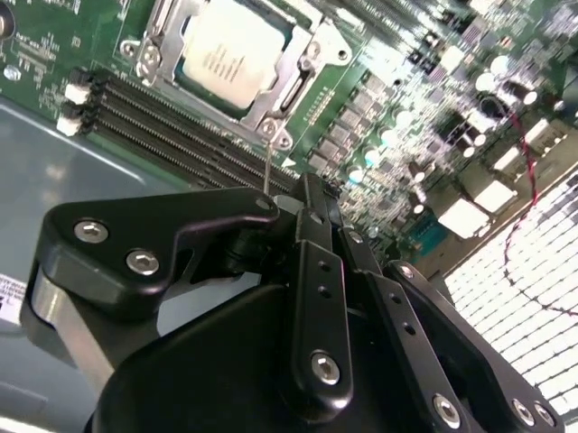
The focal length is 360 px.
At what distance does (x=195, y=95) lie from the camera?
0.19m

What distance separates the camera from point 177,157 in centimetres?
21.4

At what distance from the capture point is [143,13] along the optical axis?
0.17 m

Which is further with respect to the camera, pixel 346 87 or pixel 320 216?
pixel 346 87

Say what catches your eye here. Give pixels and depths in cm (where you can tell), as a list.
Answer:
- thin upright locking lever (267,168): 21.2 cm
- red wire (531,180)
- cpu cover (312,50): 17.4 cm

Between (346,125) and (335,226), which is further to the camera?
(346,125)

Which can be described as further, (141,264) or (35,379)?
(35,379)

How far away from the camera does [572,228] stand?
156 millimetres

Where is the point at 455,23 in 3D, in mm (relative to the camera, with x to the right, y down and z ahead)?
(75, -86, 159)

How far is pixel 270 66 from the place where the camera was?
0.18 meters

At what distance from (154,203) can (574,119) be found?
20.4cm

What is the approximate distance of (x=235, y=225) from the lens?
9.8 centimetres

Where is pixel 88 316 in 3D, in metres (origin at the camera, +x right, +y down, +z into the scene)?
(-0.037, 0.019, 0.066)

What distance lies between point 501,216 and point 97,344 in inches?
7.73

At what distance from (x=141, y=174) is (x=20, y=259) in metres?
0.09

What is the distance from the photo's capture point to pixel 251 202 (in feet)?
0.35

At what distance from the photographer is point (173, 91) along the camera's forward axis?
0.19 m
